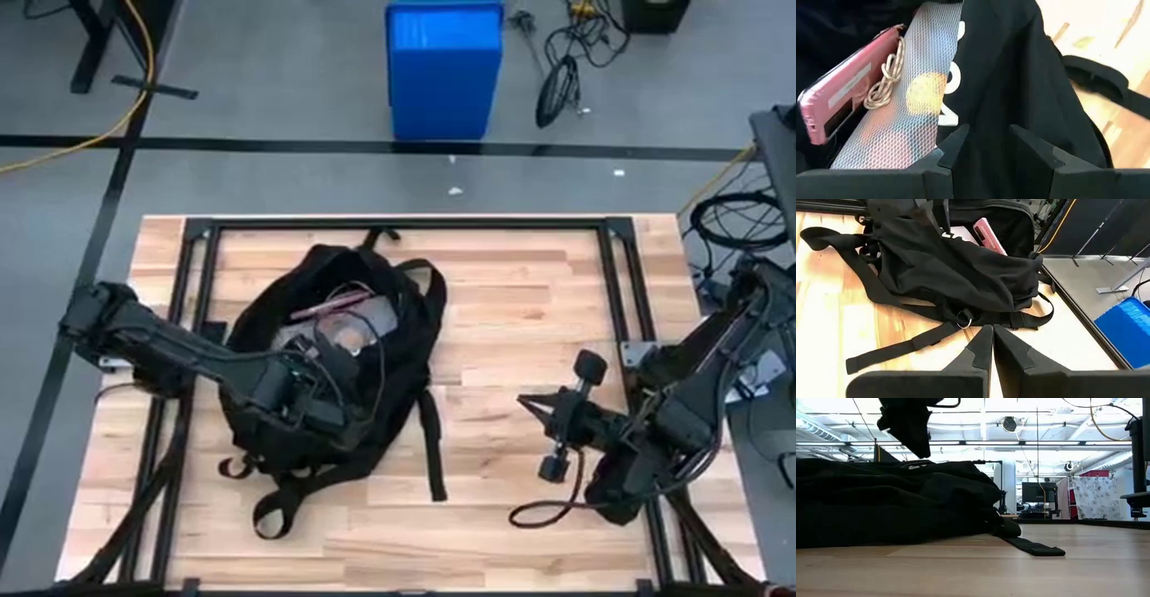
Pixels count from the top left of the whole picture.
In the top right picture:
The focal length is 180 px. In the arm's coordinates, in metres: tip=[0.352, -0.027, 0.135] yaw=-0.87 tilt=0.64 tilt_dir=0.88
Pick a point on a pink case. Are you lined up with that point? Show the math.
Pink case: at (843, 94)
Going straight down, the gripper lands at: (993, 137)
Gap right in the image: about -0.147 m
Gap up in the image: about 0.043 m
Image right, in the arm's axes = (cos(yaw), sin(yaw)) = (cos(-0.87), sin(-0.87)) = (0.645, -0.764)
Image up, in the arm's axes = (-sin(yaw), cos(yaw)) = (0.764, 0.645)
Move = gap right * image right + gap up * image up = -0.147 * (0.645, -0.764) + 0.043 * (0.764, 0.645) = (-0.062, 0.140) m
Goal = tip + move = (0.352, -0.027) + (-0.062, 0.140) = (0.290, 0.113) m
Length of the move = sqrt((-0.062)^2 + 0.140^2) = 0.153 m
Lined up (within 0.02 m)? 0.153 >= 0.02, so no
